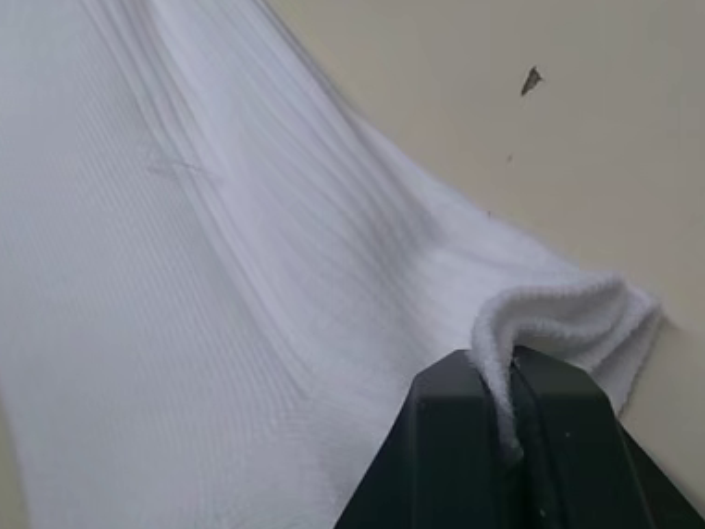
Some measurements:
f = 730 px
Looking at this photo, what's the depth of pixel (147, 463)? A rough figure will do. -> ~0.11 m
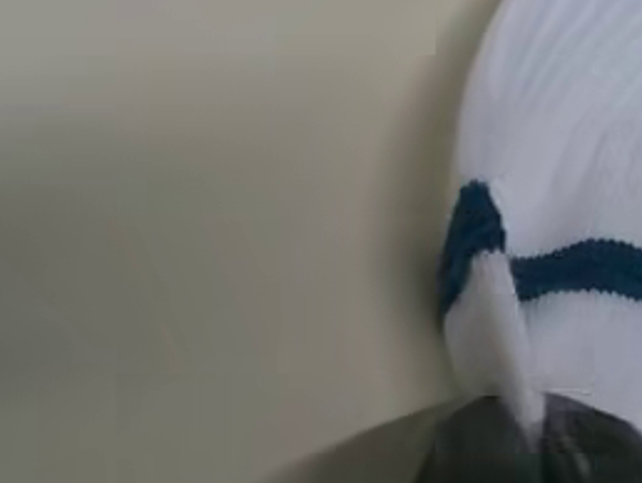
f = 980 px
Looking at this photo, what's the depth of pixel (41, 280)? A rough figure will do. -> ~0.09 m
